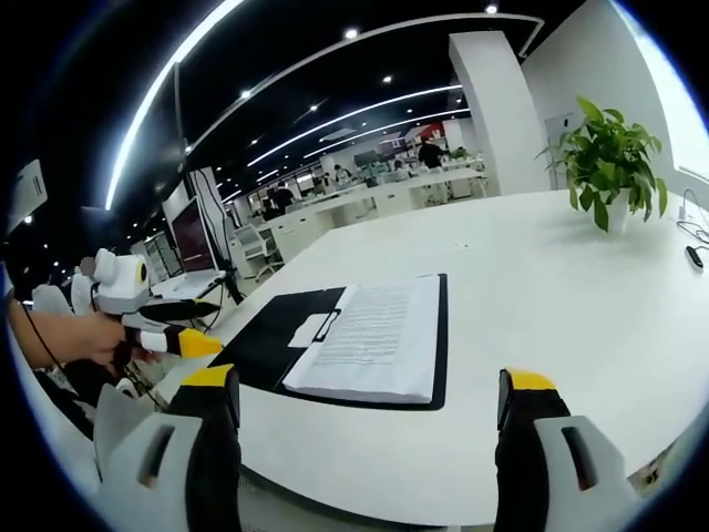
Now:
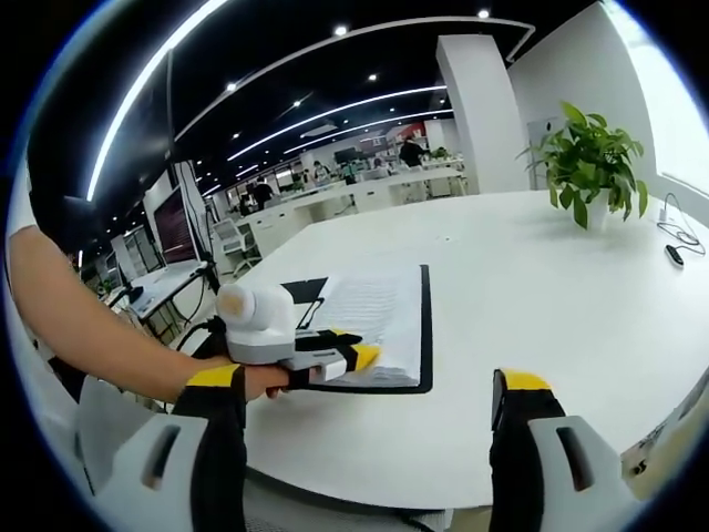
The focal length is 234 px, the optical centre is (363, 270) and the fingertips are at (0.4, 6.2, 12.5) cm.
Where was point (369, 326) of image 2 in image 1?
[382, 336]
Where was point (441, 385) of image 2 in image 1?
[453, 401]
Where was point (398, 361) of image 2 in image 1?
[410, 376]
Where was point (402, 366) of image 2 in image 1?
[414, 381]
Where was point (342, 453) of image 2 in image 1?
[350, 466]
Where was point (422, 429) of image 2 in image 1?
[431, 446]
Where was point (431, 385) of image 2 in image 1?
[443, 402]
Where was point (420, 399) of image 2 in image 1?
[431, 415]
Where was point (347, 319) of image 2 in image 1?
[361, 331]
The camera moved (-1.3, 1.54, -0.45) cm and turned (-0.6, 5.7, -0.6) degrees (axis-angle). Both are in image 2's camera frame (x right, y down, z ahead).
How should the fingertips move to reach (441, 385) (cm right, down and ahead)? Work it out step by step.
In image 1: (453, 401)
Lens distortion: too large to triangulate
Depth ~ 23.7 cm
Right of the camera ~ 9.0 cm
Down from the camera ~ 13.2 cm
Offset = (right, down, depth) - fingertips = (9.0, 13.2, 23.7) - (0.4, 6.2, 12.5) = (8.6, 7.0, 11.2) cm
Would the fingertips close on that exact spot? no
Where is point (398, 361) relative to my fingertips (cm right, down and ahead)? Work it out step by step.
In image 1: (410, 376)
Lens distortion: too large to triangulate
Depth ~ 27.3 cm
Right of the camera ~ 4.3 cm
Down from the camera ~ 11.3 cm
Offset = (right, down, depth) - fingertips = (4.3, 11.3, 27.3) - (0.4, 6.2, 12.5) = (3.9, 5.1, 14.8) cm
Would the fingertips close on that exact spot? no
